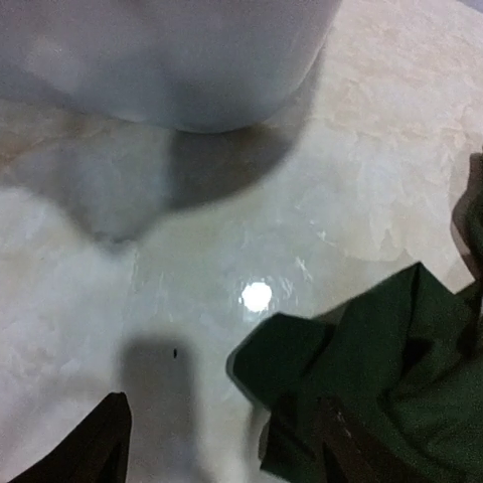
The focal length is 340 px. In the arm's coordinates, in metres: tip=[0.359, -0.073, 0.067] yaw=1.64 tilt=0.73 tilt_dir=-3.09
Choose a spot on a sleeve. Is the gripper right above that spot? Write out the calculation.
Sleeve: at (404, 372)
Where the gripper would land: (218, 384)
Offset right in the picture ~ 0.079 m
Offset up in the picture ~ 0.004 m
Picture right, in the arm's axes = (cos(yaw), sin(yaw)) = (cos(1.64), sin(1.64)) = (-0.069, 0.998)
Picture up, in the arm's axes = (-sin(yaw), cos(yaw)) = (-0.998, -0.069)
Move = offset right * picture right + offset up * picture up = 0.079 * (-0.069, 0.998) + 0.004 * (-0.998, -0.069) = (-0.009, 0.079) m
Goal = tip + move = (0.359, -0.073) + (-0.009, 0.079) = (0.350, 0.006) m
Length of the move = sqrt((-0.009)**2 + 0.079**2) = 0.080 m
Lined up (within 0.02 m)? 0.080 >= 0.02, so no
